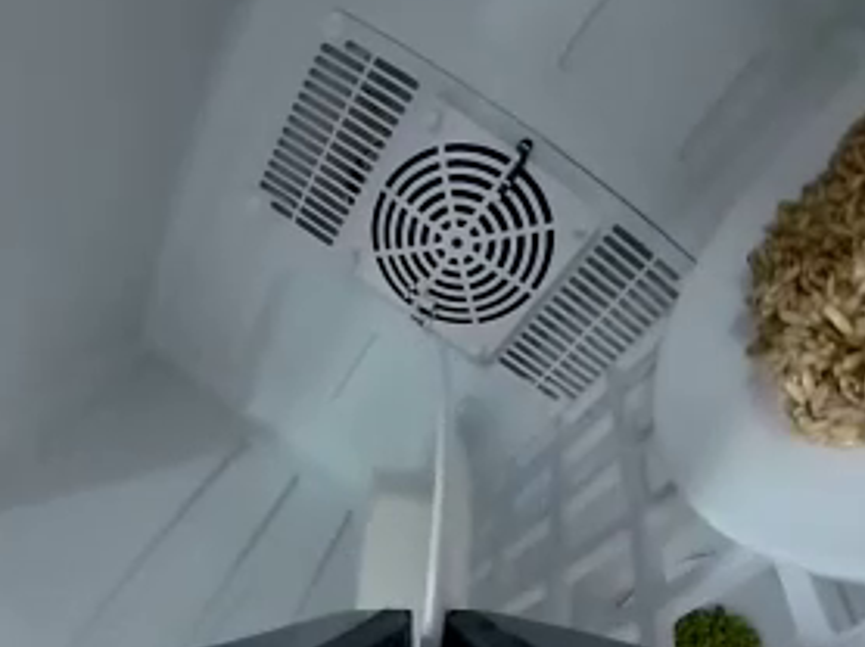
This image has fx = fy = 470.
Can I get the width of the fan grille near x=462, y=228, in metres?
0.08 m

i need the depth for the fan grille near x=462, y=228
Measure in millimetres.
194 mm

